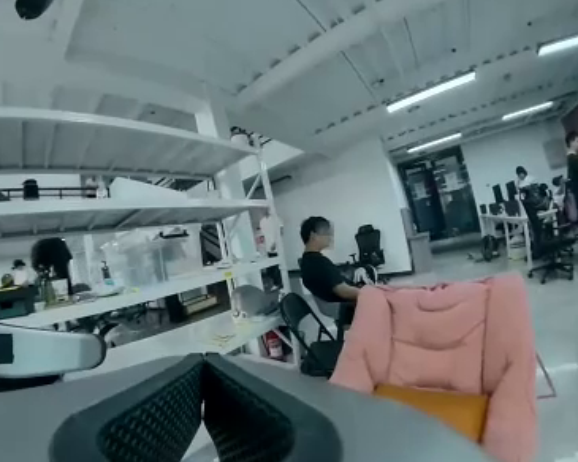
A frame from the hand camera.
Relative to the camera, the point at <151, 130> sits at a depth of 1.051 m.
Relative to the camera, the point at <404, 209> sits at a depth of 4.952 m.
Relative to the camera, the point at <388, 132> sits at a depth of 4.977 m.
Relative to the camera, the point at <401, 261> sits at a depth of 4.855 m.
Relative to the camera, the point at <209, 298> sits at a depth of 3.666 m.
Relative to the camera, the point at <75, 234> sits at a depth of 1.017 m.
